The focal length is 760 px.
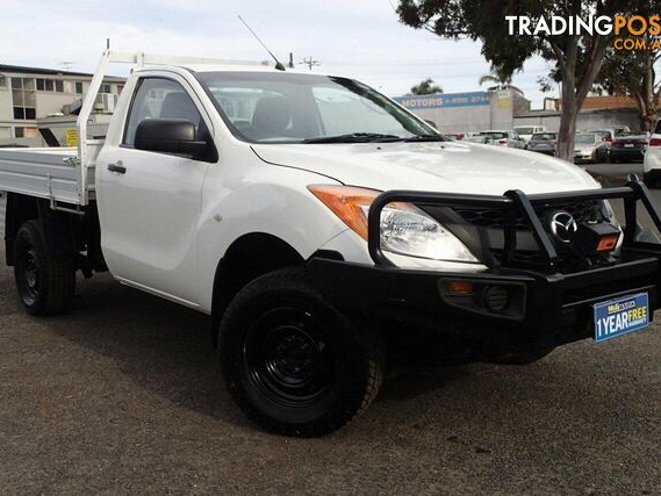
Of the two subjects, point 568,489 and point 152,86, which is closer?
point 568,489

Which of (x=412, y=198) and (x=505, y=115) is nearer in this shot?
(x=412, y=198)

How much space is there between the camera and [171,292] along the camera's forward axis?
14.4ft

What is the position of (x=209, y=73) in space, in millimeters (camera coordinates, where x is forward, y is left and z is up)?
(4481, 711, 1026)

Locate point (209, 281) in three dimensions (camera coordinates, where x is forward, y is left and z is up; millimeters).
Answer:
(3983, 632, -176)

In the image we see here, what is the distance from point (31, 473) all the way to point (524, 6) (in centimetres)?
1662

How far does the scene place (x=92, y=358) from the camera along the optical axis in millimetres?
4866

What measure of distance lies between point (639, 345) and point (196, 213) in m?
3.00

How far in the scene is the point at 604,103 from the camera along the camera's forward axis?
71517 mm

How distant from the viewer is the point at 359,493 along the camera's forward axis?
3.02 m

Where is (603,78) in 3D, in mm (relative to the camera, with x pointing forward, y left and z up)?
(41460, -14696, 9135)

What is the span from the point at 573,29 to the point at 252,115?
53.9ft

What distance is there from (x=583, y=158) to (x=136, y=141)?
104 feet

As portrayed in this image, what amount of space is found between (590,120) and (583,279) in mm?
57386

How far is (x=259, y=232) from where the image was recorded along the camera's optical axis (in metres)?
3.62

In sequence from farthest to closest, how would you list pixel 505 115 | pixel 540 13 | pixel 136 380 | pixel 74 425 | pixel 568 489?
pixel 505 115 > pixel 540 13 > pixel 136 380 > pixel 74 425 > pixel 568 489

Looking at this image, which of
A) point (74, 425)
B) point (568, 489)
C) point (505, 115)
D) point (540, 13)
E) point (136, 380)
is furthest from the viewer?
point (505, 115)

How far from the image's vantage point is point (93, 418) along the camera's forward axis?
380 centimetres

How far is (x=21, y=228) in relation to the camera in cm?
601

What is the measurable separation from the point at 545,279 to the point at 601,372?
1800mm

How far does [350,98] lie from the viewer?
491 centimetres

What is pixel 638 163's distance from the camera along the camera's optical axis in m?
33.7

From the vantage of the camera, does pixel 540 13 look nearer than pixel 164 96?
No
